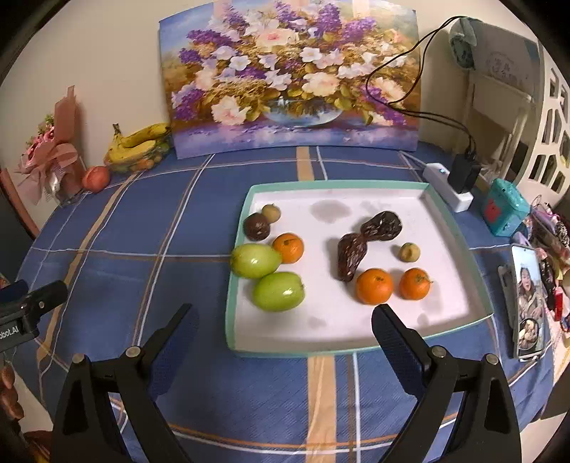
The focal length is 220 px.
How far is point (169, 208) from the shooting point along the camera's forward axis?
1.123 ft

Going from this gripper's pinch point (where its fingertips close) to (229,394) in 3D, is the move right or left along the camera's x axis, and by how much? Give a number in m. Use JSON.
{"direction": "left", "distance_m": 0.052}

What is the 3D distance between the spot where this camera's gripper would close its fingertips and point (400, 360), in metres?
0.07

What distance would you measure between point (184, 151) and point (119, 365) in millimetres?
519

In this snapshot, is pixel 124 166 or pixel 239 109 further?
pixel 124 166

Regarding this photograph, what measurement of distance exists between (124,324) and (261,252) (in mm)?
204

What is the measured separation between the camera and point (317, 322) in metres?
0.21

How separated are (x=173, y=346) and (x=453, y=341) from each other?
264 millimetres

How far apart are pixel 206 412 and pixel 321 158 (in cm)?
44.1

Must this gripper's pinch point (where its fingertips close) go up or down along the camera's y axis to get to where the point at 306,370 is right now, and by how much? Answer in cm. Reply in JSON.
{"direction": "down", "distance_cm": 8.2}

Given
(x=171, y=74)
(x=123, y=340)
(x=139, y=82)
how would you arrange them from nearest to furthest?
(x=123, y=340) < (x=171, y=74) < (x=139, y=82)

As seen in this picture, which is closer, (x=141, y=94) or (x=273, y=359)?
(x=273, y=359)

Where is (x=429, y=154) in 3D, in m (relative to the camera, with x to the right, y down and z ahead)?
(0.376, -0.231, 0.436)

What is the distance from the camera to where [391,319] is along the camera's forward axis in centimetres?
8.7

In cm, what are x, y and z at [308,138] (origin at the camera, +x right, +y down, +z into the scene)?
(5.4, -23.4, 43.9)

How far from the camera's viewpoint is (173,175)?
41.4 cm

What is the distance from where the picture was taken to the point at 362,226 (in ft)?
0.86

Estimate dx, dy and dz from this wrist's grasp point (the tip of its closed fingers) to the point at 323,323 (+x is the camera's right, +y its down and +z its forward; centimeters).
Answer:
(3.9, 4.3, 7.8)

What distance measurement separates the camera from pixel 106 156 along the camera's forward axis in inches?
17.95

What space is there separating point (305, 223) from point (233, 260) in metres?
0.12

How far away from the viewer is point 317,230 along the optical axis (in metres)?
0.28

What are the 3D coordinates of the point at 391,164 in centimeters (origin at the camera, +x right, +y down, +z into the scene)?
(22.6, -16.9, 39.7)

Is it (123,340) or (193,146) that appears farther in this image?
(193,146)

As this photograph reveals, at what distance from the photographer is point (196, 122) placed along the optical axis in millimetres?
414

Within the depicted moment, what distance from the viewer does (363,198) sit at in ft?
1.04

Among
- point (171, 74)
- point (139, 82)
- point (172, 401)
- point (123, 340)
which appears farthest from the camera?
point (139, 82)

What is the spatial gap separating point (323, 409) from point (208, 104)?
55.3 cm
